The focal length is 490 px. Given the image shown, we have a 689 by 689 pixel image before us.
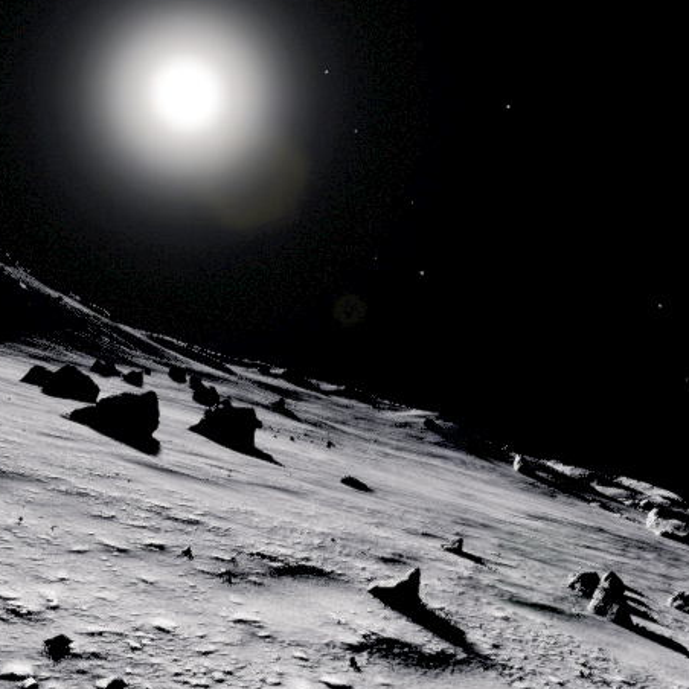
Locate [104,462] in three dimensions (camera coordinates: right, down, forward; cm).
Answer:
(-230, 120, 496)

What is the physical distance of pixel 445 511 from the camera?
40.0 ft

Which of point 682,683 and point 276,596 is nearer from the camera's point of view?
point 276,596

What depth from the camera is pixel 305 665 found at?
68.7 inches

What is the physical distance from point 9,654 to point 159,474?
12.9 ft

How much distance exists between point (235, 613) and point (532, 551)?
8318 mm

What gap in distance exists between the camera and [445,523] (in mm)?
9046

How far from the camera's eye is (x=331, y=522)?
5.25 m

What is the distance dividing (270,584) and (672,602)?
22.6 feet

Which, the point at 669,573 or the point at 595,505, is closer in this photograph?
the point at 669,573

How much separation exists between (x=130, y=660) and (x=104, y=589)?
57cm

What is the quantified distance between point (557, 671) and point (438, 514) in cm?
865

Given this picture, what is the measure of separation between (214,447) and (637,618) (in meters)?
8.65

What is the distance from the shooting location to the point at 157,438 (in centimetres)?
934

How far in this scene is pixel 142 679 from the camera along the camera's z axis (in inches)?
55.6

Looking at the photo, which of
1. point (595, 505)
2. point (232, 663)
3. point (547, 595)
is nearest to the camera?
point (232, 663)

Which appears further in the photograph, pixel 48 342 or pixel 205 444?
pixel 48 342

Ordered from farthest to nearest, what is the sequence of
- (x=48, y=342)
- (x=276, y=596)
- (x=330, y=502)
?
(x=48, y=342)
(x=330, y=502)
(x=276, y=596)

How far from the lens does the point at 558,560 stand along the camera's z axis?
27.8 feet

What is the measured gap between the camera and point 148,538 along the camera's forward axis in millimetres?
2818

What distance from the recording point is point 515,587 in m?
4.43

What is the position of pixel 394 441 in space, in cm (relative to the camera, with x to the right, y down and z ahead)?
(776, 1511, 7192)

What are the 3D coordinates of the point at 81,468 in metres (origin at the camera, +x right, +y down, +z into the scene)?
(-2.20, 1.09, 4.33)
